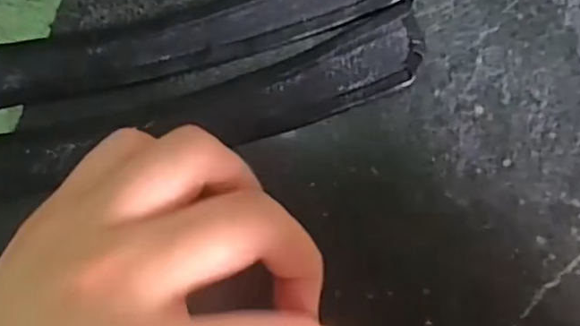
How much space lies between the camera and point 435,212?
0.207m

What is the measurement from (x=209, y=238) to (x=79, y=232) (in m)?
0.034

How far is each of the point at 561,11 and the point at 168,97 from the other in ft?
0.445

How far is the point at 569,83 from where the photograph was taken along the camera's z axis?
0.211m

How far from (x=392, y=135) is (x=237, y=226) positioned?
0.070 meters

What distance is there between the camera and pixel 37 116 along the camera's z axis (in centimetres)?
20.5

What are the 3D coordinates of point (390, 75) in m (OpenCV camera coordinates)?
(0.033, -0.029, 0.206)

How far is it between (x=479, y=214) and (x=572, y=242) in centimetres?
3.0

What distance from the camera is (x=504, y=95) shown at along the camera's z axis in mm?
210

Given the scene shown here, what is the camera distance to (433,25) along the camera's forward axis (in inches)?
8.31

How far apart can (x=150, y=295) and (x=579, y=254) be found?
0.140m

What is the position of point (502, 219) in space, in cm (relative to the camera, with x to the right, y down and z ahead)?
(6.8, 1.8, 20.7)

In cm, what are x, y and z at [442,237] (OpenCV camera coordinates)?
(4.9, 2.4, 20.7)

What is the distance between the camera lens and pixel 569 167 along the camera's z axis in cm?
20.9

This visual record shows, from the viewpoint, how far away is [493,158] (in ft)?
0.686

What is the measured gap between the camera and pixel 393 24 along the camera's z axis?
0.207m

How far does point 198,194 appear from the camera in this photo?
169mm

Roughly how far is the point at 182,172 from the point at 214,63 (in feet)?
0.185
